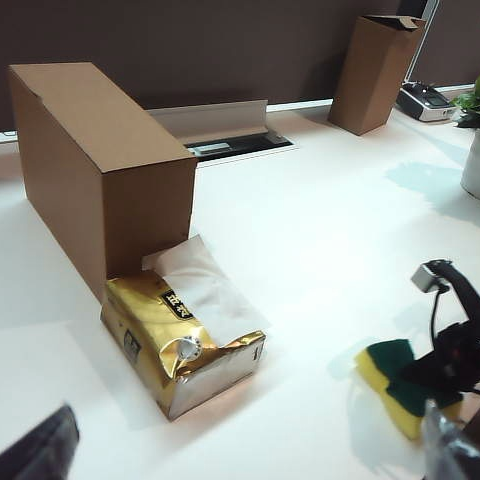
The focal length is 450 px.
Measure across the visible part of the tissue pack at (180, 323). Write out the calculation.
Physical size ≈ 13.9 cm
Edge pixels: (145, 271), (224, 389)
Apparent size = √((224 − 145)² + (389 − 271)²) = 142 px
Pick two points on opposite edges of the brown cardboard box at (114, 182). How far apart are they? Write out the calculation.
Physical size ≈ 24.9 cm
Edge pixels: (34, 65), (160, 249)
Apparent size = √((160 − 34)² + (249 − 65)²) = 223 px
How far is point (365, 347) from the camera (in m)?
0.531
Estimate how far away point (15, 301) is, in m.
0.461
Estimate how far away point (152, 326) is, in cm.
40.6
